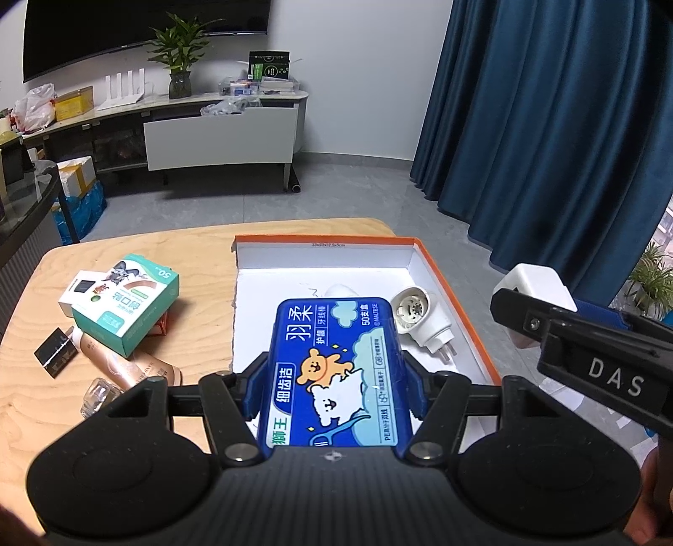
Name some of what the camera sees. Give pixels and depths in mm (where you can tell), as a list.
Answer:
- green-and-white carton (126, 307): 233 mm
- black packet (55, 351)
- open orange-edged tray (438, 292)
- low cabinet (219, 139): 1044 mm
- small white box (80, 292)
- tan tube (122, 366): 225 mm

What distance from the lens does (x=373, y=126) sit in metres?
1.588

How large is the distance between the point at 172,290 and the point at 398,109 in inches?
65.96

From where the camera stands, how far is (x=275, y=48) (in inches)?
46.45

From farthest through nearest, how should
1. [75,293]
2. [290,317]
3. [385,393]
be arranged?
[75,293]
[290,317]
[385,393]

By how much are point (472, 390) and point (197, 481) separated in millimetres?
83

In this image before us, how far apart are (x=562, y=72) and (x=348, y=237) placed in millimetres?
1071

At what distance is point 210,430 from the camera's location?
6.7 cm

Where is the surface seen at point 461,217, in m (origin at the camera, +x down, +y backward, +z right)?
(-0.339, -1.426, 0.617)

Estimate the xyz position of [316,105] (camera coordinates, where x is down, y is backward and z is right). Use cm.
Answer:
(-95.3, -145.0, -10.3)

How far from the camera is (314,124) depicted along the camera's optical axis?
1529 mm

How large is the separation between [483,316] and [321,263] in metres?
0.758

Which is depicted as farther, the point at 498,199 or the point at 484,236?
the point at 484,236

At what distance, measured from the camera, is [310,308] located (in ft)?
0.495

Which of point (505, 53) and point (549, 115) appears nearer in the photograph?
point (549, 115)

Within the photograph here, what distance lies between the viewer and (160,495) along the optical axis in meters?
0.041

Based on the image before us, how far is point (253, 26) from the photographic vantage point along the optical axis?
103.5 centimetres

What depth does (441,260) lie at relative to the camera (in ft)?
3.762
